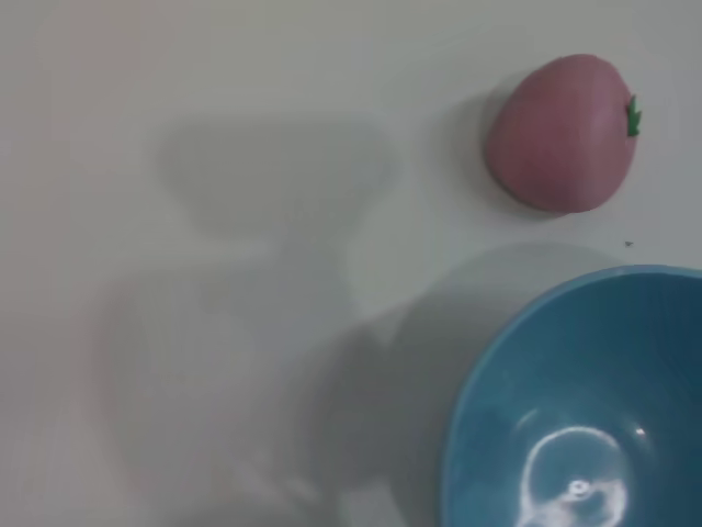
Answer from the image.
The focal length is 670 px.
Please tell me the depth of the point at x=640, y=399 as seen from the camera. (Unit: centimetres)
26.4
Distance of the point at x=246, y=379 from camera < 50 cm? Write 1 for yes and 0 for no.
1
So how far away from us is the pink round toy fruit @ x=562, y=133 in this picture in centimetres?
25.9
I'd like the distance from the camera to the point at x=376, y=154. (Unit: centimetres)
30.0
Estimate the distance between the camera and the point at x=600, y=148. (Unit: centimetres)
26.1
The point at x=585, y=336 — depth in centimetres?
24.9
Find the depth of the point at x=222, y=389. (Unit: centimetres)
26.8
